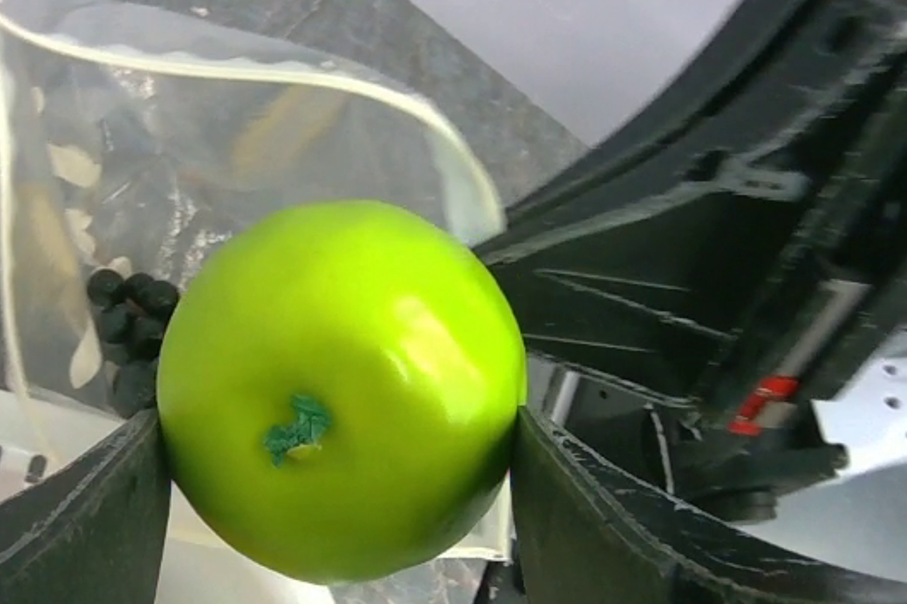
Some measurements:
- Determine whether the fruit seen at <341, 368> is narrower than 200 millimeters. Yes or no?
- yes
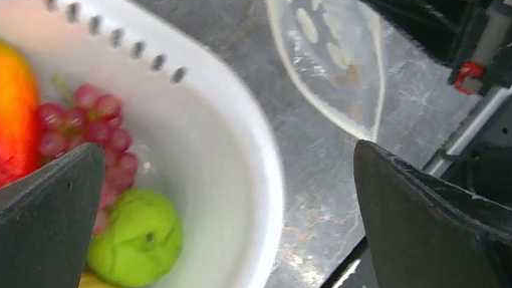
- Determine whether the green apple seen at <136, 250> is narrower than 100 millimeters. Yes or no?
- yes
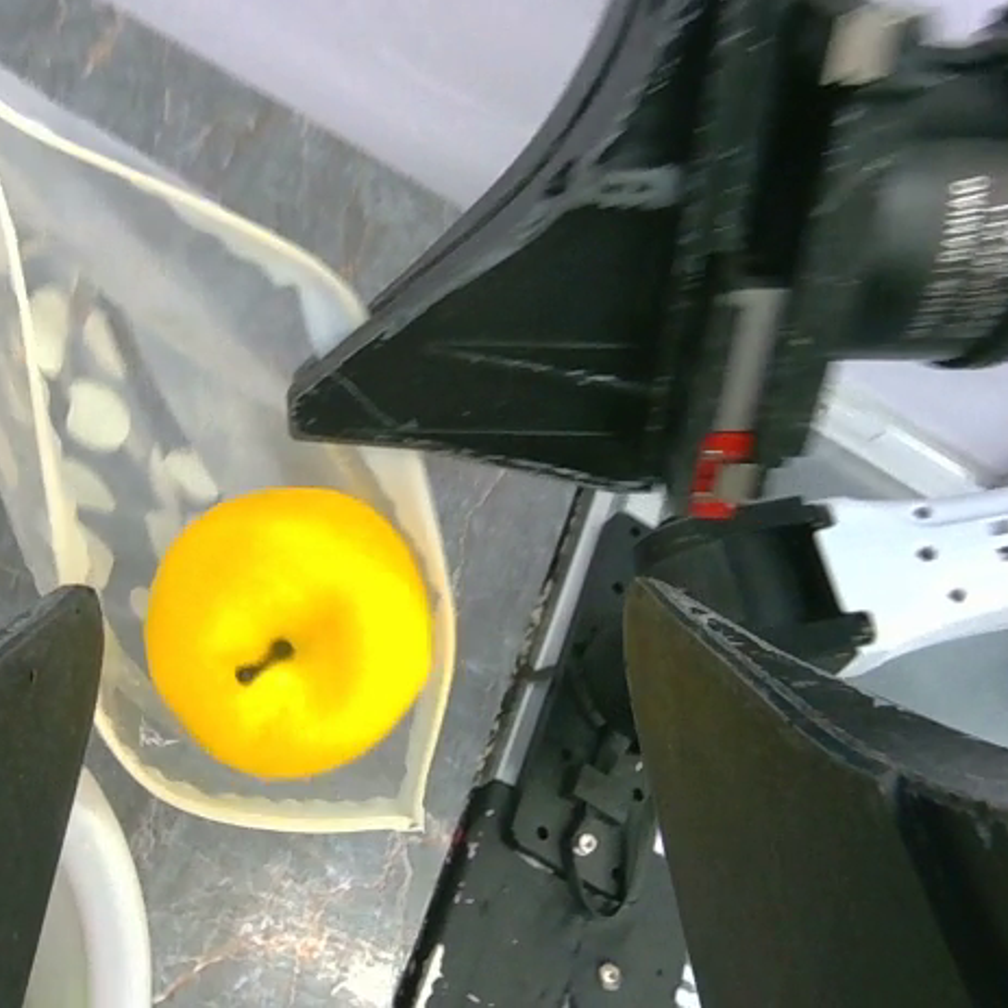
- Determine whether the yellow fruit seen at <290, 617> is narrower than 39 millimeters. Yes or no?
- no
